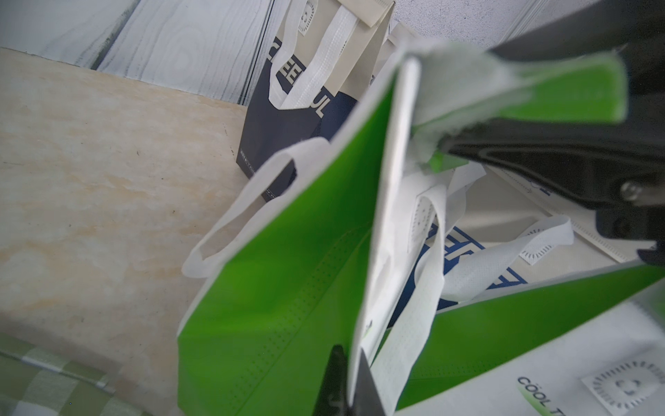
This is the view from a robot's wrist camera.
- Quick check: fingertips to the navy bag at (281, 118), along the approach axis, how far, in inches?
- About 8.9 inches, forward only.
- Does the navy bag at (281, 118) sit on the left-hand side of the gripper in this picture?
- Yep
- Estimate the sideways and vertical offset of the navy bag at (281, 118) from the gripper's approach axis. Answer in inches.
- The gripper should go 2.7 inches to the left and 2.6 inches up.
